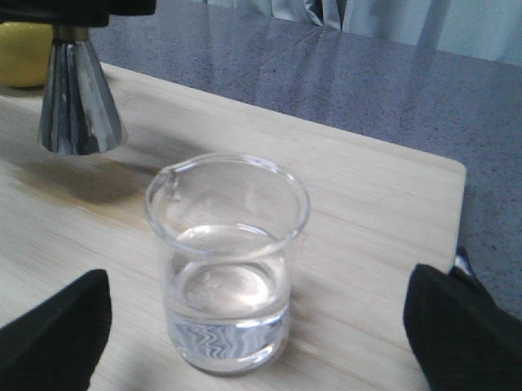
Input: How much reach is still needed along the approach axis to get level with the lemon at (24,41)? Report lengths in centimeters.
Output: 19.4 centimeters.
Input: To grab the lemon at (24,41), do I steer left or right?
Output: Left.
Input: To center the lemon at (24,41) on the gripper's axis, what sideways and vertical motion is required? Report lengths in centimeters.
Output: Left by 16.0 centimeters; up by 6.8 centimeters.
